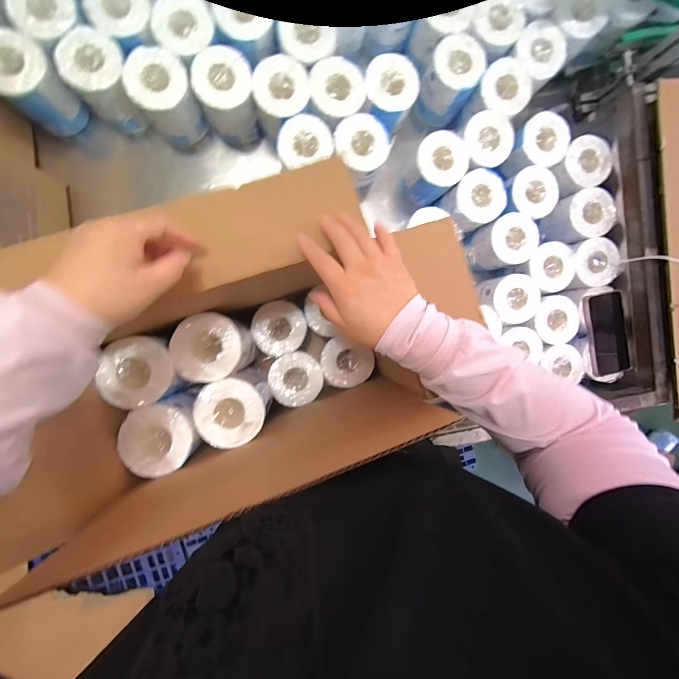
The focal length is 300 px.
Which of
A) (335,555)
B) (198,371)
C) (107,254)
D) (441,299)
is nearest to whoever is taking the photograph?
(335,555)

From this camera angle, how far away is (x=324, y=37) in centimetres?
52.4

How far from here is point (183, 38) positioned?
1.651ft

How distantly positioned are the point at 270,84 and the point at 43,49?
0.358 meters

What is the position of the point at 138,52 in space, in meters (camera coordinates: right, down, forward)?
(-0.333, -0.477, 0.502)

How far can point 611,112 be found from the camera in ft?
1.954

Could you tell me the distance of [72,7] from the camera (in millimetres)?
487

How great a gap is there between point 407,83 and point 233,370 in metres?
0.586

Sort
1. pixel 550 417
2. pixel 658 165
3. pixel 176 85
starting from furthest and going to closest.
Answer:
pixel 658 165 → pixel 176 85 → pixel 550 417

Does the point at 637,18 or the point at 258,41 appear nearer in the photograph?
the point at 258,41

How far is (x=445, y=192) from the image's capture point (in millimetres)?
614

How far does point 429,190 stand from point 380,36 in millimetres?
325

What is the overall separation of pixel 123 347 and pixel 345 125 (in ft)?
1.684

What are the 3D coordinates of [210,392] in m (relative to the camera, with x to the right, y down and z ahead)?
(-0.183, 0.075, 0.431)

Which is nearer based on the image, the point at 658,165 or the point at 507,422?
the point at 507,422

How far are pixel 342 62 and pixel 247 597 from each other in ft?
2.364

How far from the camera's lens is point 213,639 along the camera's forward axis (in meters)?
0.138

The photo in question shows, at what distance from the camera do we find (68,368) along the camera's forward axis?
0.221m

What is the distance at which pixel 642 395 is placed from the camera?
61.0 centimetres

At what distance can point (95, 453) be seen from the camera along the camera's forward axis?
1.270ft

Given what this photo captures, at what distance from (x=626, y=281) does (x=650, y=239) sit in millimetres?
85

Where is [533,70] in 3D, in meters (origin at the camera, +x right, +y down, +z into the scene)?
(0.361, -0.502, 0.565)
